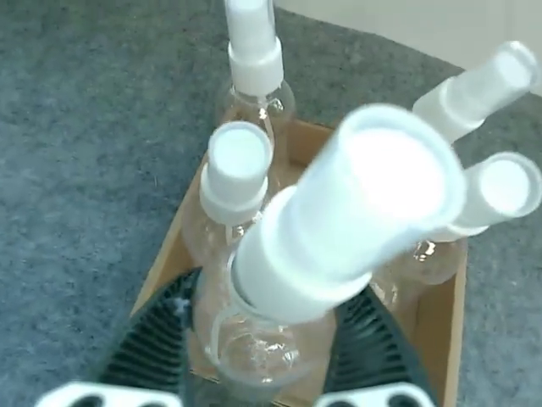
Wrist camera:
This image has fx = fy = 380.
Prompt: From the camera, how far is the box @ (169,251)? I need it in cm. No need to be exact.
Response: 19

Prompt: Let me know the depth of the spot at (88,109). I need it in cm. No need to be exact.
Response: 29

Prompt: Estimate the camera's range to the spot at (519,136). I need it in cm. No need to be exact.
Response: 30

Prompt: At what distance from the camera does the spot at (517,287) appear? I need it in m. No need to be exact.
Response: 0.24

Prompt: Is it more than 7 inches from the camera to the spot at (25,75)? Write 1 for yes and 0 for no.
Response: 1

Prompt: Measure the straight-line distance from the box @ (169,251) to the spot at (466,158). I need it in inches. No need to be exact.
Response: 9

